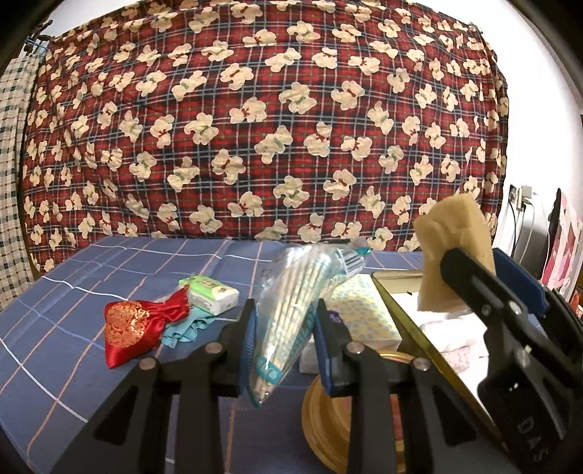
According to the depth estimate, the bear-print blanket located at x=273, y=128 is 16.0 in from the camera.
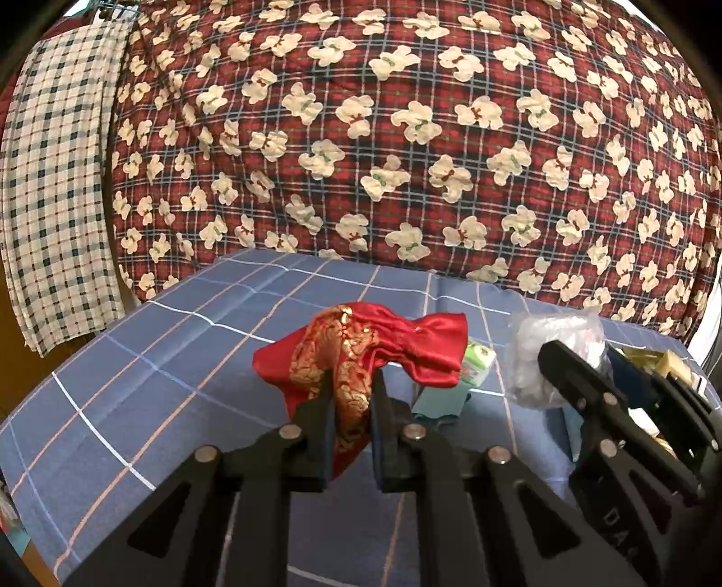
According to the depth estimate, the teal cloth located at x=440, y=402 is 7.6 in from the camera.
